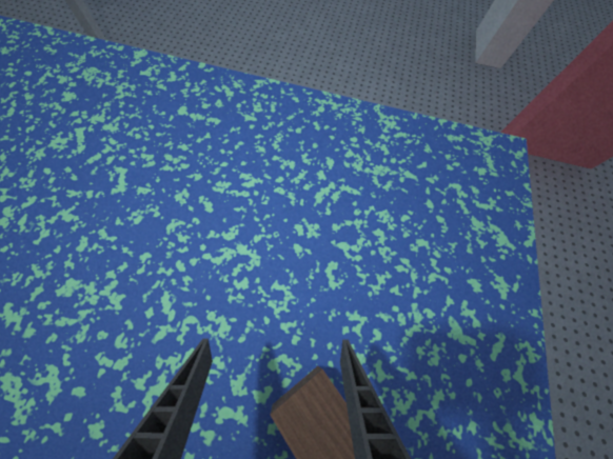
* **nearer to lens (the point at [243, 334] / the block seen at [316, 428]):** the block seen at [316, 428]
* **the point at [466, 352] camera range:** 189 millimeters
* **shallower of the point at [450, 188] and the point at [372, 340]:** the point at [372, 340]
